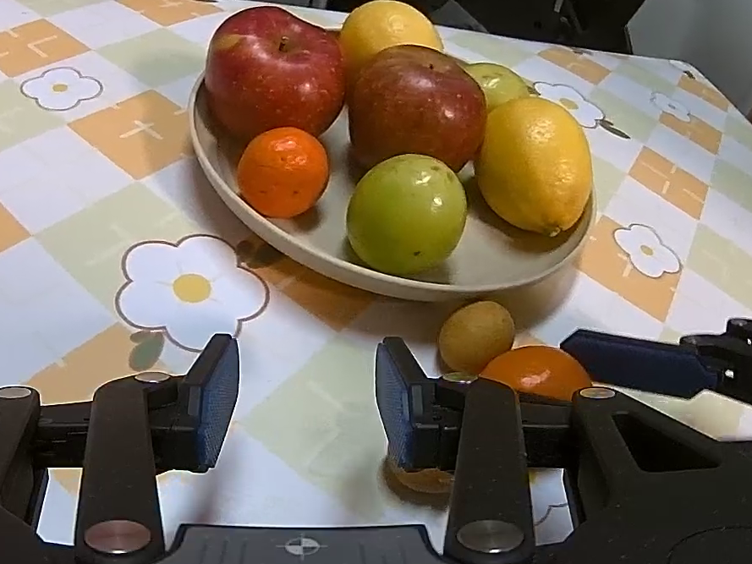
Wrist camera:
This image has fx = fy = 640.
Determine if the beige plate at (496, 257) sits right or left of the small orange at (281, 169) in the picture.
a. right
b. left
a.
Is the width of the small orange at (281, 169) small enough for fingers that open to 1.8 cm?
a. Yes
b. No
b.
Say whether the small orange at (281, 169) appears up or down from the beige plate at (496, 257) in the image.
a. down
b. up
b.
